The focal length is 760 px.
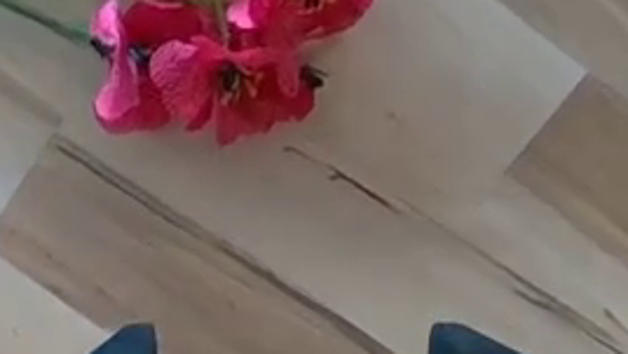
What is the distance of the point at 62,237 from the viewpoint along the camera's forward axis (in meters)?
0.205

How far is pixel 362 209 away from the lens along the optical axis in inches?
8.05

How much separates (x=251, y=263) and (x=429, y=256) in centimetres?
4.8

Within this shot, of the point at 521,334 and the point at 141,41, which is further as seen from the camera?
the point at 521,334

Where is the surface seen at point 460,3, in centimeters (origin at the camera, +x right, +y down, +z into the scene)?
(3.6, -4.3, 19.7)

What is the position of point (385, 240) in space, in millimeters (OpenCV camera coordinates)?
(19, 17, 206)

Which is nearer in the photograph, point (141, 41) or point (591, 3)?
point (141, 41)

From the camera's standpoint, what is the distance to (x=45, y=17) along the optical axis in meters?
0.196

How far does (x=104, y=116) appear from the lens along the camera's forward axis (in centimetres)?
17.3

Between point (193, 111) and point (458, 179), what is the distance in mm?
74

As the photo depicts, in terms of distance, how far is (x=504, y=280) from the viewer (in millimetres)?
208

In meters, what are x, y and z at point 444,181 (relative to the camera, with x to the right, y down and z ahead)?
(0.033, 0.002, 0.204)

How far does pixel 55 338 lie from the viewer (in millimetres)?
210

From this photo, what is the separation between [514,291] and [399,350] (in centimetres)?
3.5

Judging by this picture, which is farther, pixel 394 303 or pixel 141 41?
pixel 394 303

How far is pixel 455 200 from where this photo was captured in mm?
205

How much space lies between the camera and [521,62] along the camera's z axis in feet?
0.653

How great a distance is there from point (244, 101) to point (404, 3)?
51mm

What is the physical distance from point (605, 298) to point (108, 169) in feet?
0.451

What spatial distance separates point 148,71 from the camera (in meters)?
0.170
